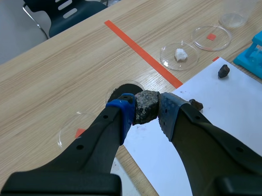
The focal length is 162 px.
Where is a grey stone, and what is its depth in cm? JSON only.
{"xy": [147, 106], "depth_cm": 14.1}
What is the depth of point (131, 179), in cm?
27.0
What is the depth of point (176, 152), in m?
0.28
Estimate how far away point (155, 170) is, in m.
0.27
